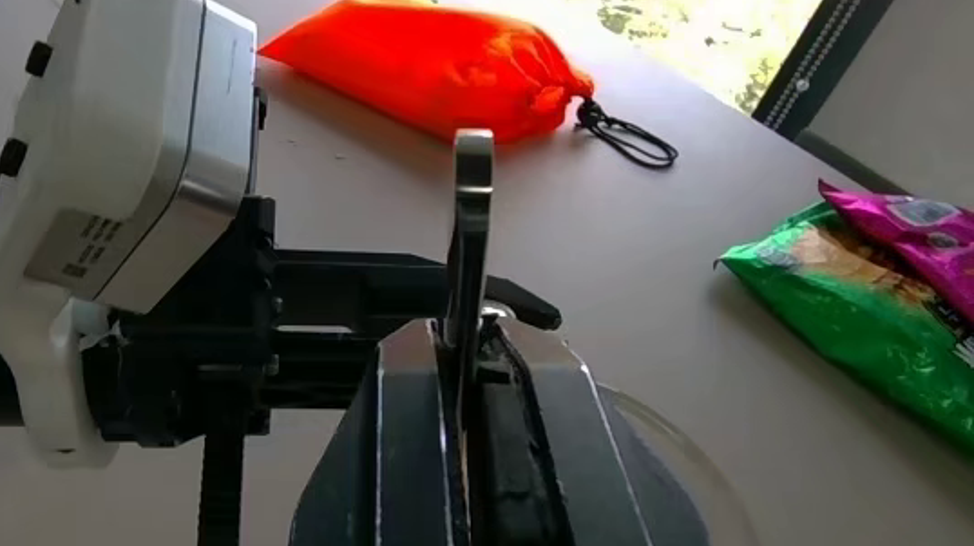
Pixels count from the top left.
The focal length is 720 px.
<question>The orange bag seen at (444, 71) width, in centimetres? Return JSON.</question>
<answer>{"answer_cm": 7.6}</answer>
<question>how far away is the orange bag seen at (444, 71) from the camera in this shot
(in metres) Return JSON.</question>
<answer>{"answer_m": 0.423}</answer>
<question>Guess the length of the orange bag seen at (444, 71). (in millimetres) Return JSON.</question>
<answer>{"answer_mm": 184}</answer>
